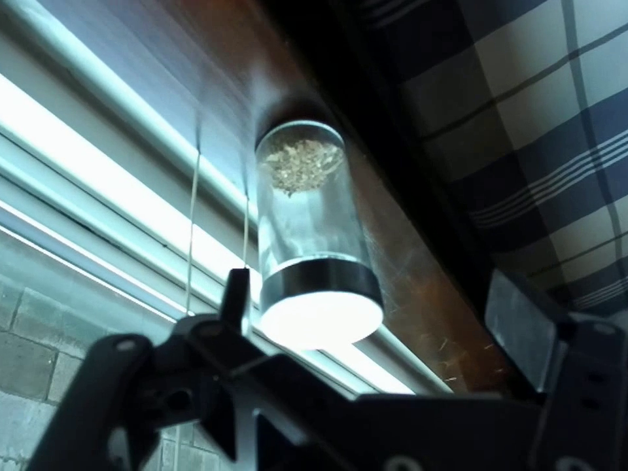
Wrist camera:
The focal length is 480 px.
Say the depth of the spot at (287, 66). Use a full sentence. Seen from the camera, the spot at (287, 66) lies at a depth of 7.7 inches.
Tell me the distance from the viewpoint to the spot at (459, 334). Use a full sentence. In camera coordinates, the spot at (459, 334) has a depth of 16.0 inches.
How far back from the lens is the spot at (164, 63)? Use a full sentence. The spot at (164, 63) lies at roughly 7.6 inches from the camera.
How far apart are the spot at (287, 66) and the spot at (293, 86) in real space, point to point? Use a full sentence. Between the spot at (287, 66) and the spot at (293, 86), the distance is 0.4 inches.
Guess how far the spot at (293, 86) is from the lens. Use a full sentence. From the look of it, the spot at (293, 86) is 8.0 inches from the camera.
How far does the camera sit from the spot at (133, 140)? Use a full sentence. In camera coordinates, the spot at (133, 140) has a depth of 11.1 inches.
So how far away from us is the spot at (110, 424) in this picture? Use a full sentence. The depth of the spot at (110, 424) is 3.3 inches.
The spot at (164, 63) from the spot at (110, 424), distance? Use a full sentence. The spot at (164, 63) and the spot at (110, 424) sit about 6.0 inches from each other.
